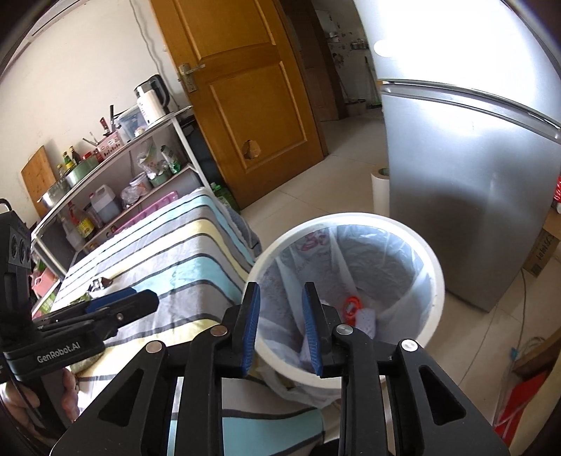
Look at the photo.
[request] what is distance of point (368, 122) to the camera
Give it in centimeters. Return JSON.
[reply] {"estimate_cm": 211.9}
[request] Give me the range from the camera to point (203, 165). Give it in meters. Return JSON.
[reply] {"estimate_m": 1.206}
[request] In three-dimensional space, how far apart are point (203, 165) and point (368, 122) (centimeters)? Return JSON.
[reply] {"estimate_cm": 197.0}
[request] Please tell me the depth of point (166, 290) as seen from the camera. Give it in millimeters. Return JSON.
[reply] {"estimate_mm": 249}
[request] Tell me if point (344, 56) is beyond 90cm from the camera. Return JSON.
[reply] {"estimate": true}
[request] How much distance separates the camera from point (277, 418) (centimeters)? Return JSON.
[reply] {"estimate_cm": 19.2}
